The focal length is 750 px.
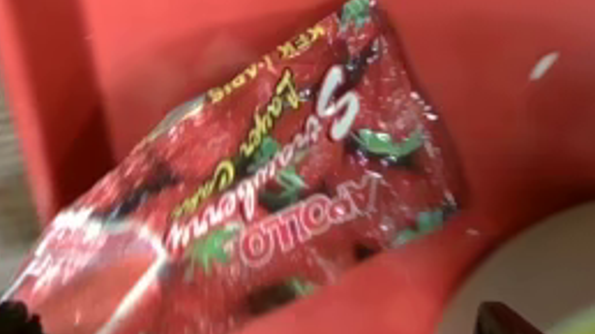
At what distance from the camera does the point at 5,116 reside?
0.547 ft

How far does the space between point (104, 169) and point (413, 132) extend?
6.9 centimetres

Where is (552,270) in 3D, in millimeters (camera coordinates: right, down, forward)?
(50, 20, 155)

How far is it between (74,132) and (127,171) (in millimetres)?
16

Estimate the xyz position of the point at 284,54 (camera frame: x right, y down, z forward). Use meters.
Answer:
(-0.003, -0.024, 0.155)

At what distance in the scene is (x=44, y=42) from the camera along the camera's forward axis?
0.15 metres

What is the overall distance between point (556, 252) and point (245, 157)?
68 millimetres

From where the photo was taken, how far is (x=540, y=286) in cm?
15.1

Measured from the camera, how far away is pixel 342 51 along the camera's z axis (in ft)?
0.51

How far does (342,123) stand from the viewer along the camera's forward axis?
16.0 cm

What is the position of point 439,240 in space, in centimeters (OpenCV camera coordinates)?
(3.3, 1.7, 18.4)

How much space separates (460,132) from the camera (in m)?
0.17

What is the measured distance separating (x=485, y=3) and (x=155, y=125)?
0.08m

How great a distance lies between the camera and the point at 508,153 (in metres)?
0.17

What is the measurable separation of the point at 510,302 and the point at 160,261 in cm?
7.1

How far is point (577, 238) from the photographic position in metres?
0.16

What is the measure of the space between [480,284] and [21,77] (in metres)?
0.11

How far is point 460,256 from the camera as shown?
0.613ft
